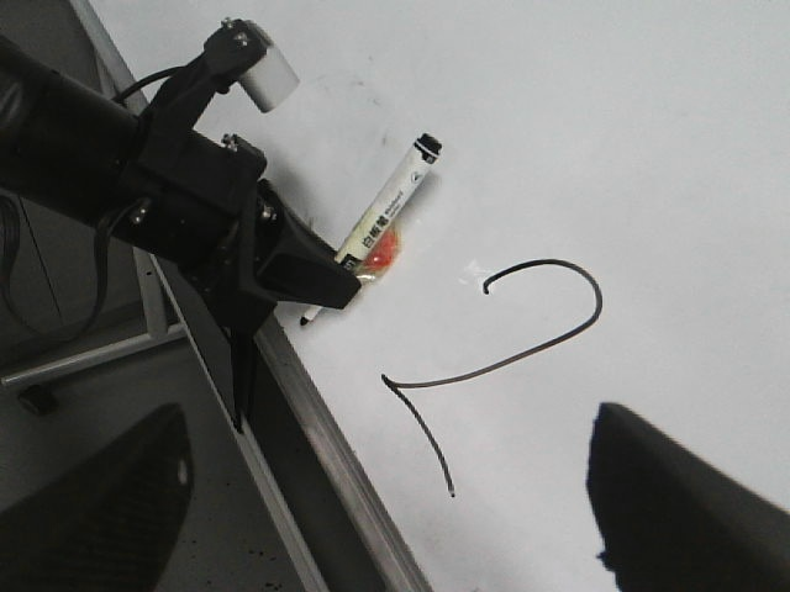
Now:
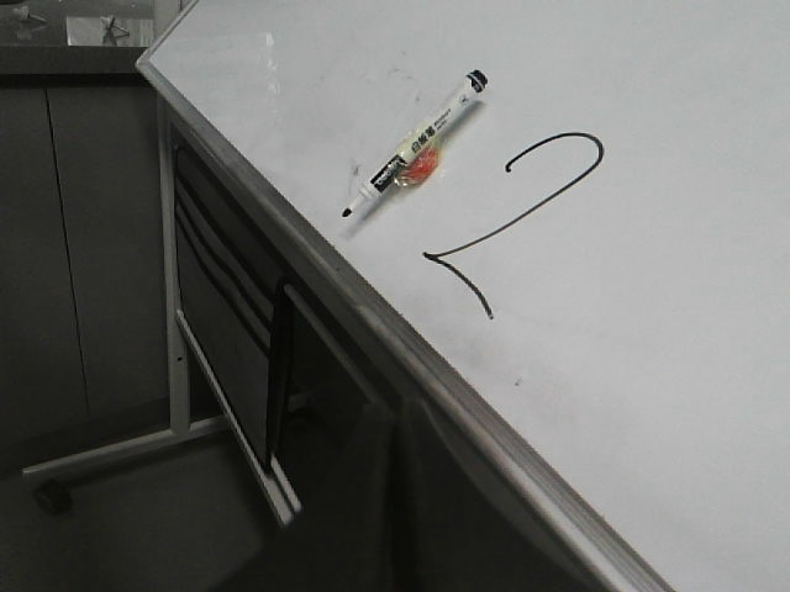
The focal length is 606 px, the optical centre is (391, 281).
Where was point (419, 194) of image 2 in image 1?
[379, 290]
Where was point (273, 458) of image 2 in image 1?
[244, 423]
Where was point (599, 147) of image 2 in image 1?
[597, 296]
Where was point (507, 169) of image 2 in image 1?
[485, 289]
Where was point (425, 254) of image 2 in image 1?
[384, 378]
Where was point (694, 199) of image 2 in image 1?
[704, 418]
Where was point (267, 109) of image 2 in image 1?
hidden
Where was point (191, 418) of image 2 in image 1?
[168, 322]
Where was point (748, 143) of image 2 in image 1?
[783, 359]
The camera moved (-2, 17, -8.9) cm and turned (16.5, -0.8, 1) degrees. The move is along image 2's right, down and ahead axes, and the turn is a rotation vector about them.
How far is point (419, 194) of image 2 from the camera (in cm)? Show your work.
Match in image 1: (379, 290)
Lens distortion: small
With the camera's turn undone = (379, 290) rotated by (-16.5, 0.8, -1) degrees = (389, 470)
Disparity in y = 470 − 194 = 276 px
Pixels from centre = 470 − 281 = 189 px
Depth = (focal length × move down − pixels from centre × move ahead) ÷ disparity = (606 × 17 − 189 × (-8.9)) ÷ 276 = (10302 − (-1682.1)) ÷ 276 = 11984.1 ÷ 276 = 43.4 cm
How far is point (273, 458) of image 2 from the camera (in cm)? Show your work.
Match in image 1: (244, 423)
Lens distortion: small
With the camera's turn undone = (244, 423) rotated by (-16.5, 0.8, -1) degrees = (240, 629)
Disparity in y = 629 − 458 = 171 px
Pixels from centre = 629 − 281 = 348 px
Depth = (focal length × move down − pixels from centre × move ahead) ÷ disparity = (606 × 17 − 348 × (-8.9)) ÷ 171 = (10302 − (-3097.2)) ÷ 171 = 13399.2 ÷ 171 = 78.4 cm
